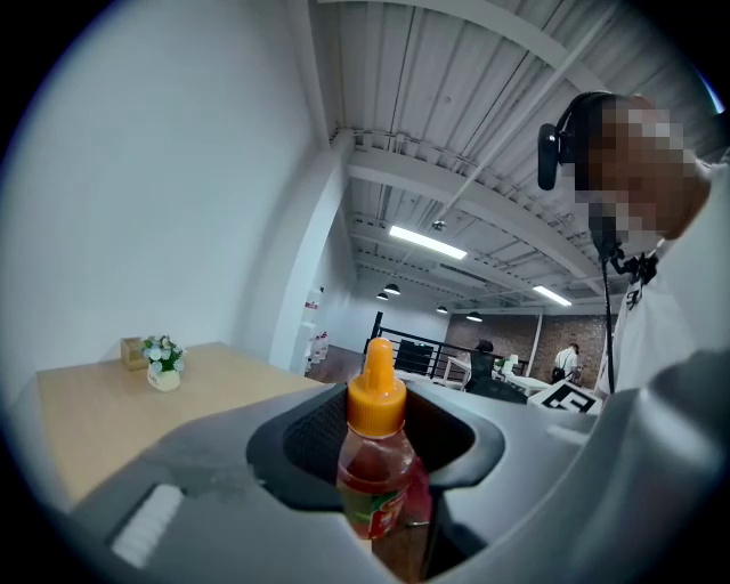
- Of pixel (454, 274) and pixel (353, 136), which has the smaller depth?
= pixel (353, 136)
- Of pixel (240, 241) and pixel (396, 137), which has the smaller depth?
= pixel (240, 241)
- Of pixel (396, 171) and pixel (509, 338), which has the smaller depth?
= pixel (396, 171)
